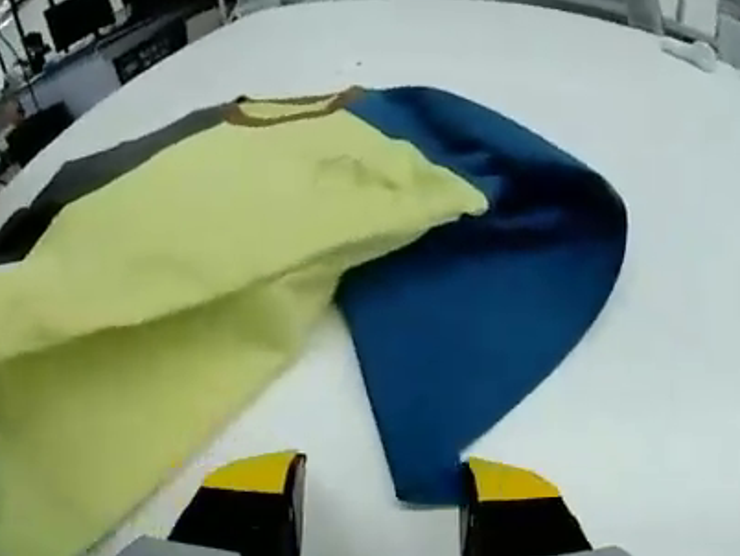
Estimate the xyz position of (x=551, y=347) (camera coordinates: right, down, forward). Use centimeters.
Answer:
(7.7, 2.9, 15.0)

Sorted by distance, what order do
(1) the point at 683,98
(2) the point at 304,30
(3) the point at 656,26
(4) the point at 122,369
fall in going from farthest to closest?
(3) the point at 656,26, (2) the point at 304,30, (1) the point at 683,98, (4) the point at 122,369

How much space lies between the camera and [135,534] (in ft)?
0.356

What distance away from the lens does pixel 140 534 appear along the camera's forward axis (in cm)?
10.9

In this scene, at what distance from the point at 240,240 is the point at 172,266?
44 millimetres

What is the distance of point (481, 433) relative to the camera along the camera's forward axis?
132 mm

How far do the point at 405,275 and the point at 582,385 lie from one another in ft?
0.309

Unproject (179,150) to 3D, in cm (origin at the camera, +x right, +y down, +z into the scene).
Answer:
(-16.9, -11.4, 30.2)

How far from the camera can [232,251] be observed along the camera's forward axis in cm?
20.6

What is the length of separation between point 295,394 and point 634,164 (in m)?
0.285

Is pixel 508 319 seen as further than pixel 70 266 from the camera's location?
No

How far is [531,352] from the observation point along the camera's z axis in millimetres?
150

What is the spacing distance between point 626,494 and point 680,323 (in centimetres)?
9.6

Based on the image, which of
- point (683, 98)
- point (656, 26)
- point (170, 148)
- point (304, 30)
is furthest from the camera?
point (656, 26)

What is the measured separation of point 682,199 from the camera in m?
0.212

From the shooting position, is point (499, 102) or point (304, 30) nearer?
point (499, 102)

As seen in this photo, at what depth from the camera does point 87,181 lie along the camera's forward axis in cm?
29.4

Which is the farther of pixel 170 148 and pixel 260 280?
pixel 170 148

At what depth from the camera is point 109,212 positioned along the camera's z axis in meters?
0.252

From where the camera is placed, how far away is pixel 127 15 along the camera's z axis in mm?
2392

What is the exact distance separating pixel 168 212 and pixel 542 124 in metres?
0.296

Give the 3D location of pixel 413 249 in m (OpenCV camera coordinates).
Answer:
(0.021, -0.014, 0.190)
